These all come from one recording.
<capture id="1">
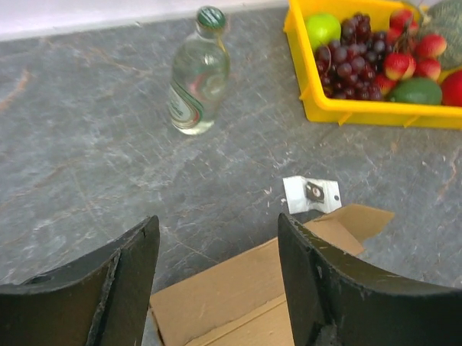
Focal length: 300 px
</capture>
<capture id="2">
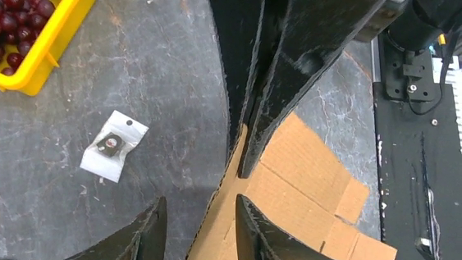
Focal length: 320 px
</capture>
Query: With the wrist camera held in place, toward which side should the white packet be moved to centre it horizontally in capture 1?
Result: left
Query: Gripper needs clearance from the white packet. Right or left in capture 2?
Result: right
